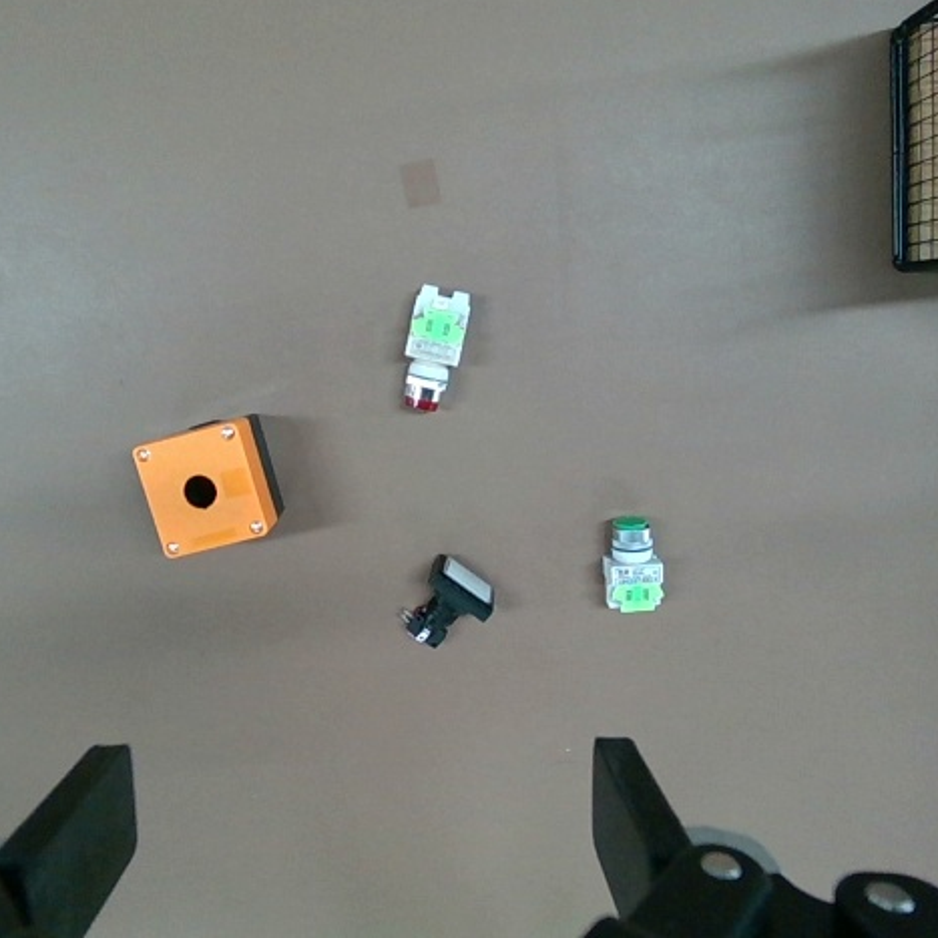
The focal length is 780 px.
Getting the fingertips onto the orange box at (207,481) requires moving thirteen centimetres to the left, two centimetres up and thirty-five centimetres forward.
